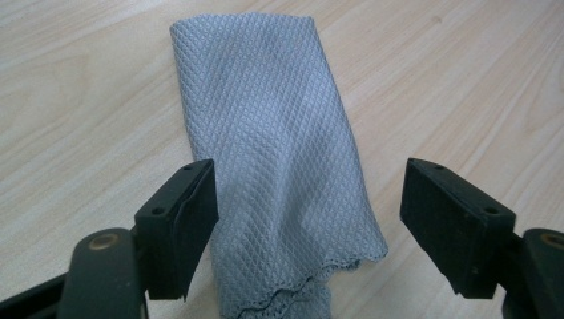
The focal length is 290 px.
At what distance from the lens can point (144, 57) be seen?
148mm

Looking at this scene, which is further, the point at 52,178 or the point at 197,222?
the point at 52,178

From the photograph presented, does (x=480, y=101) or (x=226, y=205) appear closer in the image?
(x=226, y=205)

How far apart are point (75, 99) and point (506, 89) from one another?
0.232 meters

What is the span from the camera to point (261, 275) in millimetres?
107

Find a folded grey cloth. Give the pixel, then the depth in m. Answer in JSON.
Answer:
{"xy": [280, 153], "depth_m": 0.122}

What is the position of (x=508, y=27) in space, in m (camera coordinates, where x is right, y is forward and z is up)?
(0.145, 0.183, 0.085)

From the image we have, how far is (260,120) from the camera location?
0.424 feet

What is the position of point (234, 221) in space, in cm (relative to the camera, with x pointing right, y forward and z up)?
(-1.9, 11.6, -2.5)

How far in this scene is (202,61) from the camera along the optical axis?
0.439 ft

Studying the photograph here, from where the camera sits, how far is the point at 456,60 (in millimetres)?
170

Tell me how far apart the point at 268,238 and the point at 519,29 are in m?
0.207

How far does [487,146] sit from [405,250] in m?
0.076

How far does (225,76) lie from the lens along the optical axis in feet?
0.442

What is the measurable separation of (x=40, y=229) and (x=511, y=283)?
0.159 metres

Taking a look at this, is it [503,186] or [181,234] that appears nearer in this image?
[181,234]

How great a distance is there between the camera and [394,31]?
0.563ft

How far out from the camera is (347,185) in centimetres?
12.6
